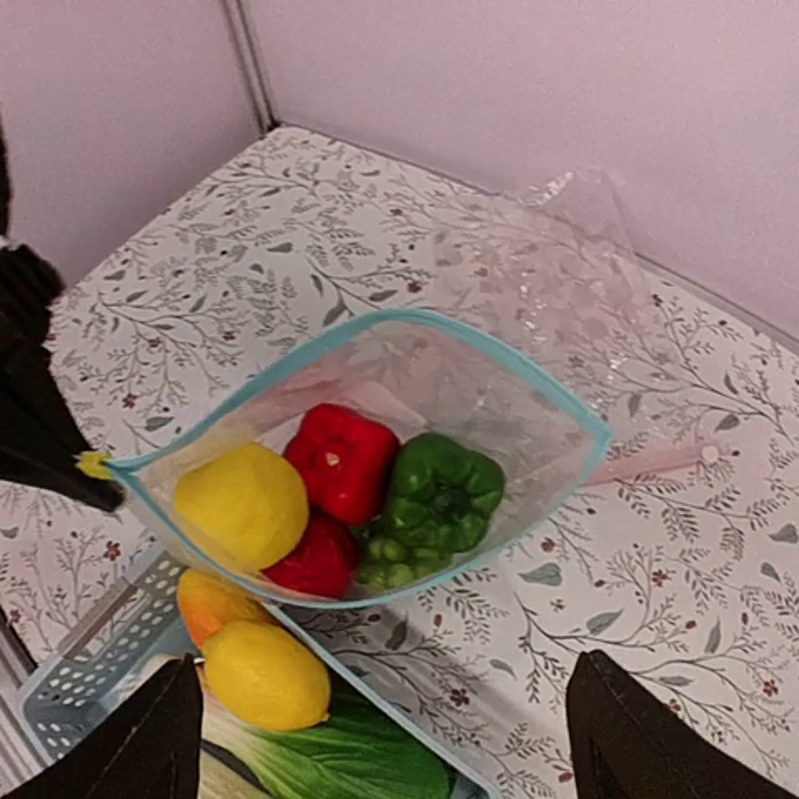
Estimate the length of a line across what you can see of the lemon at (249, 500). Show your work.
True size ≈ 6.2 cm
Endpoints: (210, 540), (287, 462)
Apparent size = √((287 − 210)² + (540 − 462)²) = 110 px
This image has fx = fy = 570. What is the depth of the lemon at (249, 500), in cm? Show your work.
Distance from the camera = focal length × true size / apparent size = 570 × 6.2 / 110 = 32.1 cm
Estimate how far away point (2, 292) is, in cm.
14.0
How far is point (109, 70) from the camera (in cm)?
60.1
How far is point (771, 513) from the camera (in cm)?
40.6
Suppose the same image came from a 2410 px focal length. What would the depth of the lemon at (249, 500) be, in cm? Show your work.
Distance from the camera = focal length × true size / apparent size = 2410 × 6.2 / 110 = 135.8 cm
